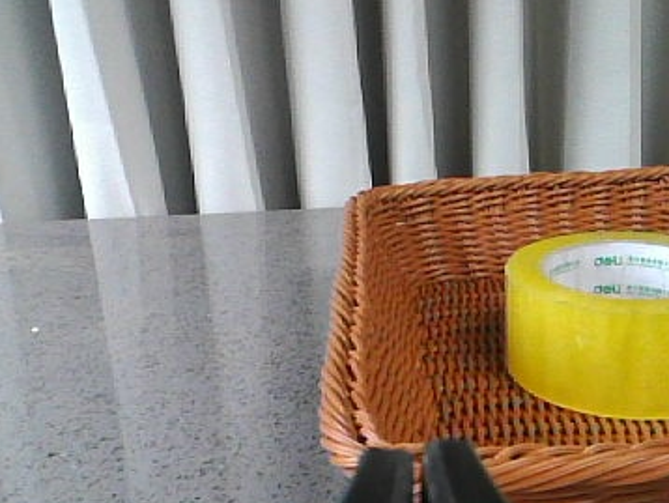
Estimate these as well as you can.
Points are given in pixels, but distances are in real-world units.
Query: How far is point x=555, y=30 to point x=249, y=15? No need to be exact. Answer in a sentence.
Result: Measured in 3D, the distance from point x=555, y=30 to point x=249, y=15 is 0.25 m.
Query: How far is point x=85, y=57 to point x=225, y=350? No need to be exact. Answer in a sentence.
Result: Measured in 3D, the distance from point x=85, y=57 to point x=225, y=350 is 0.35 m.
Query: How far is point x=129, y=111 to point x=122, y=421? No need to be exact. Answer in a sentence.
Result: Measured in 3D, the distance from point x=129, y=111 to point x=122, y=421 is 0.40 m.
